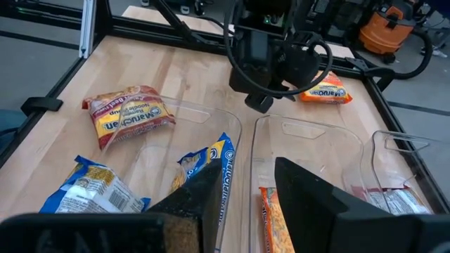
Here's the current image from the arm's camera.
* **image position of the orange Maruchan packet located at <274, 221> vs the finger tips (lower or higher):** Lower
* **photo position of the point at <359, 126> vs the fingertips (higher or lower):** Higher
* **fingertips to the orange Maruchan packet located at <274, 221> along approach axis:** 15.2 cm
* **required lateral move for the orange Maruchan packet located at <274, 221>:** Right
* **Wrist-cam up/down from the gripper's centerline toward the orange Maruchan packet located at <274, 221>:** Down
